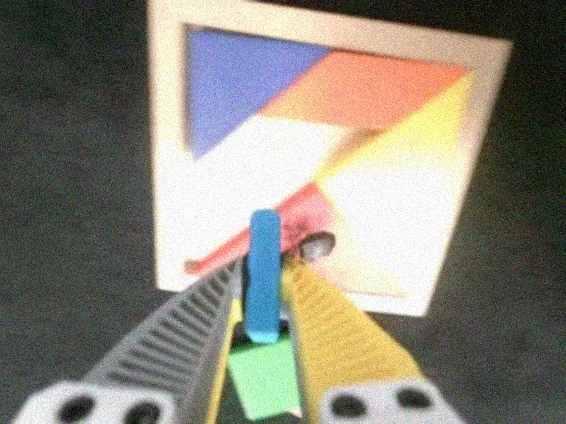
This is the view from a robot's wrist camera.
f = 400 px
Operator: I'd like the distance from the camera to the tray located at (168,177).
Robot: around 6.2 in
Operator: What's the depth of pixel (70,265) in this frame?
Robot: around 7.2 in
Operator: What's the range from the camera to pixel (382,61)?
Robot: around 5.5 in
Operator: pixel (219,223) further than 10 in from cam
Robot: no
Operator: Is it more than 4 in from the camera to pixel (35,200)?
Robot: yes
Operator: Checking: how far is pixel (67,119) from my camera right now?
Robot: around 6.0 in
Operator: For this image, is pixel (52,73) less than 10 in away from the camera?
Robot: yes
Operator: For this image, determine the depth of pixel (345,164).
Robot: around 6.1 in
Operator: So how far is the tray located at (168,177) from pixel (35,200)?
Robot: around 2.4 in
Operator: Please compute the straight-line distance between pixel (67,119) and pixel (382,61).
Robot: around 4.6 in
